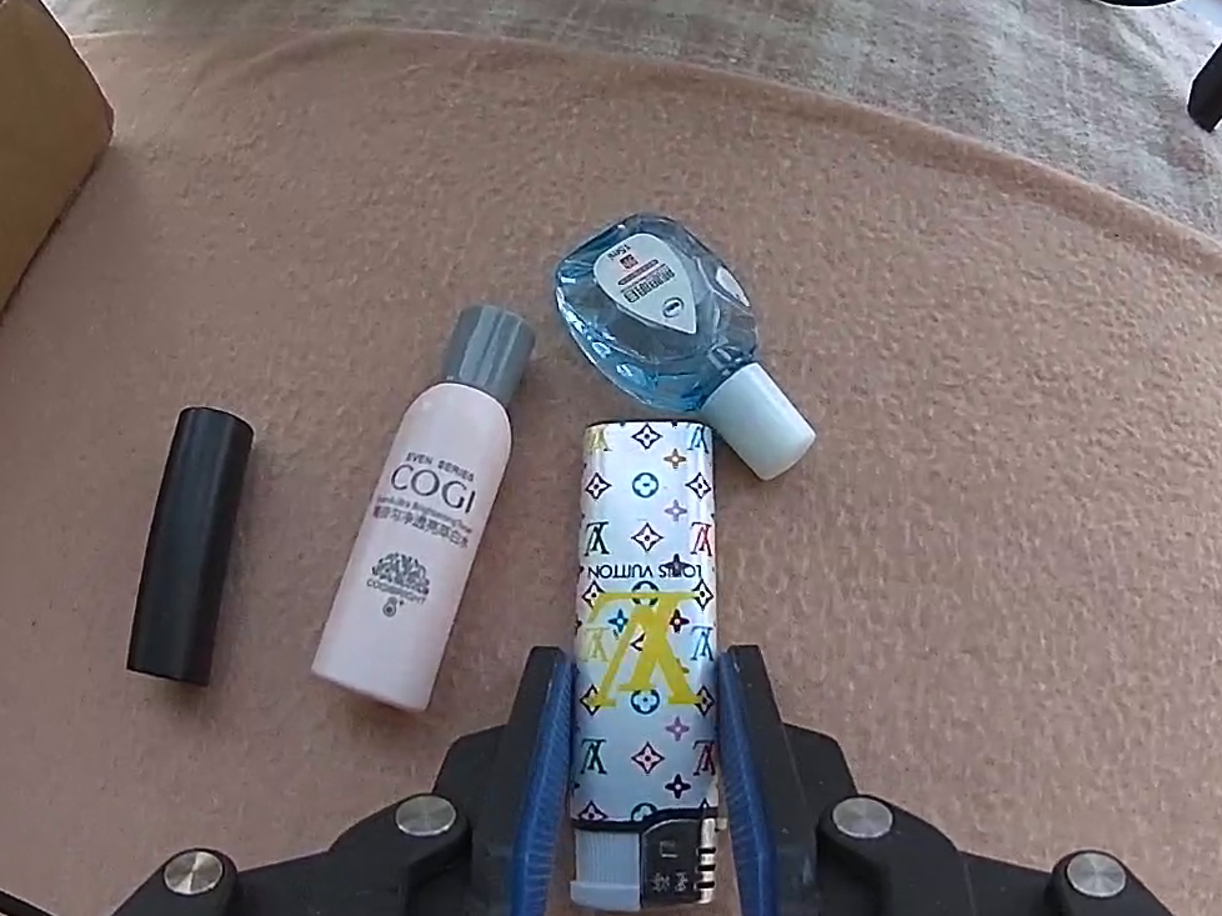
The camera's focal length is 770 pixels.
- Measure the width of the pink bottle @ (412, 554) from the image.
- 19mm
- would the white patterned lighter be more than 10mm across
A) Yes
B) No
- A
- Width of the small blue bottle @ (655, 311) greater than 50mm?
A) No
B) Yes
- A
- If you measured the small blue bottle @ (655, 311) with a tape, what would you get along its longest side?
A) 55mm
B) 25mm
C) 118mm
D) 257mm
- A
